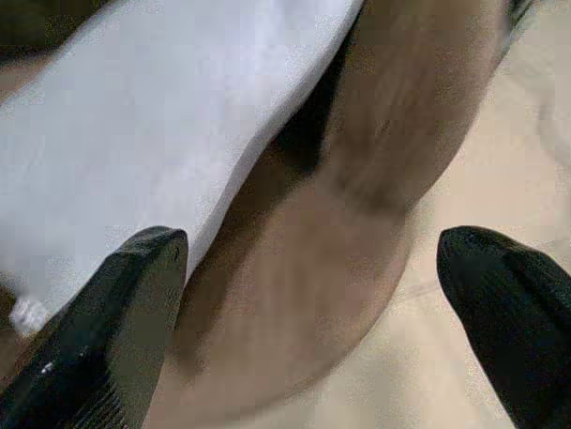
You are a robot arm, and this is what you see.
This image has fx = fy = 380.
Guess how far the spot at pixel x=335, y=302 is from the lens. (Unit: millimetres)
421 mm from the camera.
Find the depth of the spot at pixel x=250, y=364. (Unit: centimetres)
It's about 38.3 cm away.
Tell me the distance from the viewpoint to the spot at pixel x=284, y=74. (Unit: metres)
Around 0.317 m.
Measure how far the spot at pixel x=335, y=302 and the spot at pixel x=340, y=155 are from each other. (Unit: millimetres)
Somewhere around 164 mm.
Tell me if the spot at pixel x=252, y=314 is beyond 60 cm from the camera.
Nope.
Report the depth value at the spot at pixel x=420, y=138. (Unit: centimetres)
Around 35.3 cm.
